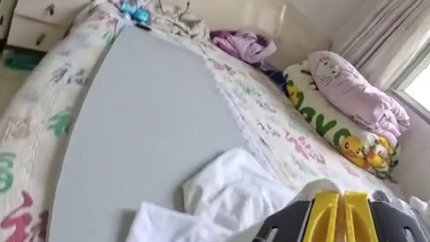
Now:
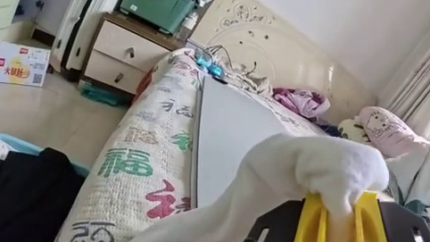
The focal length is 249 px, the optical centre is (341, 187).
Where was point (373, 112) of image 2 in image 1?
[322, 58]
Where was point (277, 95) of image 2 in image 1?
[214, 39]
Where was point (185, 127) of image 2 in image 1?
[71, 100]
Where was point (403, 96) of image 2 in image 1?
[358, 41]
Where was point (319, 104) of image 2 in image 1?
[264, 47]
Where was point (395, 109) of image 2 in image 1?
[349, 55]
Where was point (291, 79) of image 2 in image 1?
[233, 21]
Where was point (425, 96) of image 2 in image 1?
[382, 43]
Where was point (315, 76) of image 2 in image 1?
[260, 16]
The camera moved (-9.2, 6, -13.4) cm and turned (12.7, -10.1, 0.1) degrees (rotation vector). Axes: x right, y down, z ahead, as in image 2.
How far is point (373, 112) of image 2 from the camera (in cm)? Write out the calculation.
Same point in image 1: (322, 58)
Lens distortion: too large to triangulate
Depth by eye ≈ 195.1 cm
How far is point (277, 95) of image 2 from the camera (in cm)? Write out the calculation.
Same point in image 1: (214, 39)
Lens distortion: too large to triangulate
Depth by eye ≈ 196.6 cm
